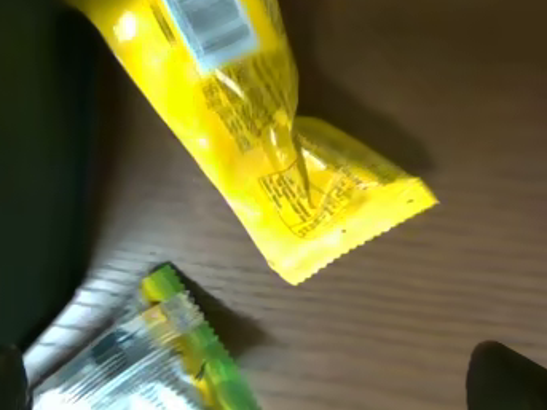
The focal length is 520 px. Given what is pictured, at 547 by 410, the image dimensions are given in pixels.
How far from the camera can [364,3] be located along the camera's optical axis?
0.537ft

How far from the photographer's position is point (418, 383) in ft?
0.625

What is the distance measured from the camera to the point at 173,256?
178mm

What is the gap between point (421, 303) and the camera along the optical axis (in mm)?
184

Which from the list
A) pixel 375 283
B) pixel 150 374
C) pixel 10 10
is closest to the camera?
pixel 10 10

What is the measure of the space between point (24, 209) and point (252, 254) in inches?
3.08

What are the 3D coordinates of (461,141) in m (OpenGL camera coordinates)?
(0.061, 0.021, -0.173)

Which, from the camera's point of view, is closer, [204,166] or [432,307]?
[204,166]

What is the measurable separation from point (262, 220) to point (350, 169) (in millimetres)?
30

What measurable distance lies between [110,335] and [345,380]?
8.4 cm

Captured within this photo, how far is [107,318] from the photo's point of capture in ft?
0.595

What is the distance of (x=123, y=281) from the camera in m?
0.179

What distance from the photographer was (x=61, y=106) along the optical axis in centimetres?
14.0

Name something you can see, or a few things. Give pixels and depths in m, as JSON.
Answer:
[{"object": "green packet", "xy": [141, 390], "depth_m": 0.162}, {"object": "yellow packet", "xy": [244, 93], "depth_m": 0.139}]

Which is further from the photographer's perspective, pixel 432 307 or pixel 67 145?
pixel 432 307

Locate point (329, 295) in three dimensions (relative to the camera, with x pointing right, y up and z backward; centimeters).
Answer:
(1.9, -3.2, -18.3)

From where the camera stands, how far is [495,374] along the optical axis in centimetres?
8.9

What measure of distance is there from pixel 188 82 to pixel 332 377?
11.7 cm
